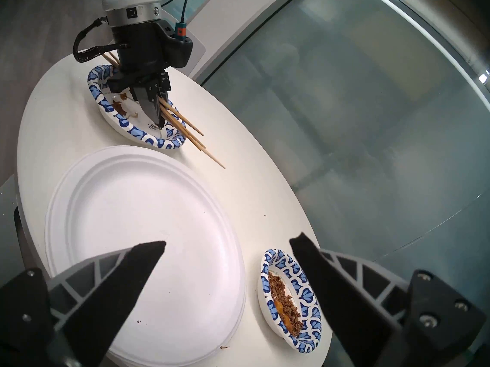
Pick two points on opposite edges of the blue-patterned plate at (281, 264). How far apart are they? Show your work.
True size ~ 17.2 cm
Opposite edges: (264, 253), (311, 352)
Size in pixels = sqrt((311 - 264)**2 + (352 - 253)**2) = 110 px
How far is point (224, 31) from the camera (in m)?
1.201
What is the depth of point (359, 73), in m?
0.847
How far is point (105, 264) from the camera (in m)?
0.077
